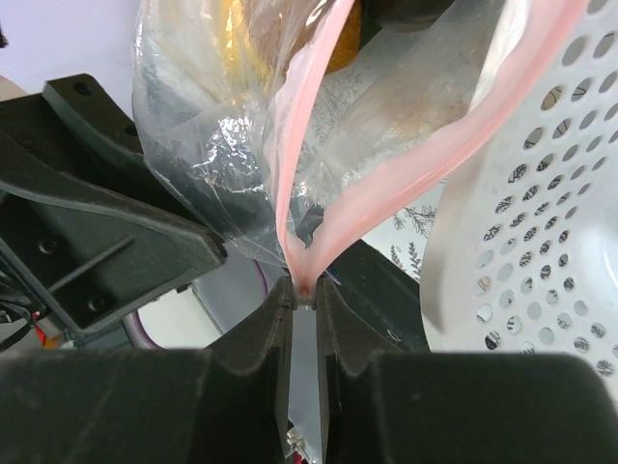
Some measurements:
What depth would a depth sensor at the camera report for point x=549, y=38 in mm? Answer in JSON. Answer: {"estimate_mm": 87}
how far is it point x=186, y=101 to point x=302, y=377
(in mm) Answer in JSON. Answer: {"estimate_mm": 475}
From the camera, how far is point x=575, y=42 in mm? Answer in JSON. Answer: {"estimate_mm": 90}
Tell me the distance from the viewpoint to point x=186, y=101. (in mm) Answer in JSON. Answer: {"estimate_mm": 143}
